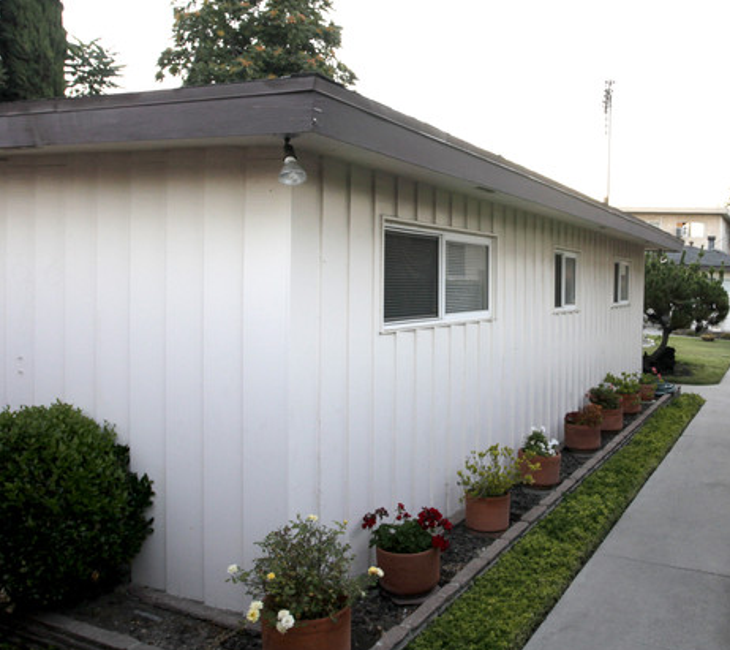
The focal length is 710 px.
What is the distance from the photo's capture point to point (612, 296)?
37.7 ft

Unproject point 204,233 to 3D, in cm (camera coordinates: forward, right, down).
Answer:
(392, -89, -51)

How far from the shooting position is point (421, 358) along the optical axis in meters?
5.24

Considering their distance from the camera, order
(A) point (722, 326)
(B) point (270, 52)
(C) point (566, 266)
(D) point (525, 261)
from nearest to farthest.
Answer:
1. (D) point (525, 261)
2. (C) point (566, 266)
3. (B) point (270, 52)
4. (A) point (722, 326)

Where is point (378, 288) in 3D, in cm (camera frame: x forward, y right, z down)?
(461, 9, -24)

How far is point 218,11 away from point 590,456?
1775 cm

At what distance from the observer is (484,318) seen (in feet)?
20.8

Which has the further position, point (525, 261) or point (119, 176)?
point (525, 261)

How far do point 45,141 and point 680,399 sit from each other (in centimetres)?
1202

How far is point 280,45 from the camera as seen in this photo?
20.9m

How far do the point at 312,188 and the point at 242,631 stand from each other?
237 centimetres

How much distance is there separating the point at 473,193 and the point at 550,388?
3.53 m

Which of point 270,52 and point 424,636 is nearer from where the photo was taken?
point 424,636

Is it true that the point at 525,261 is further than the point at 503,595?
Yes

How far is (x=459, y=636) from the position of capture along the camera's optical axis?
13.2 feet

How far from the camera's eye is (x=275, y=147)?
3.69 metres

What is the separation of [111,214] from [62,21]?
13.1 metres

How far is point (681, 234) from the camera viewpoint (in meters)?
37.5

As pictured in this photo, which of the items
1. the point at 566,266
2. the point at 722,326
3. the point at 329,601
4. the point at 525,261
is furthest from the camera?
the point at 722,326

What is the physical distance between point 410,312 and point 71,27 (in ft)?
48.8

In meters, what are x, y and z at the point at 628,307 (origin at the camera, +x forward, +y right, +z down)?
(12.83, 4.68, -0.32)

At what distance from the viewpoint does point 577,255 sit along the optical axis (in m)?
9.27

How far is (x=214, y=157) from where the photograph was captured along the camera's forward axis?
387 centimetres
